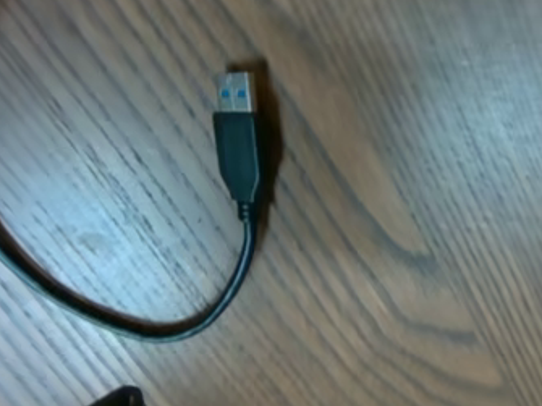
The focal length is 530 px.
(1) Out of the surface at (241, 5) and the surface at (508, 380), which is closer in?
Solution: The surface at (241, 5).
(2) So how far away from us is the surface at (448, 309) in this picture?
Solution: 193 millimeters.
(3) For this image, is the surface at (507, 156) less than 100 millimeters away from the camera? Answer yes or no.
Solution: No.
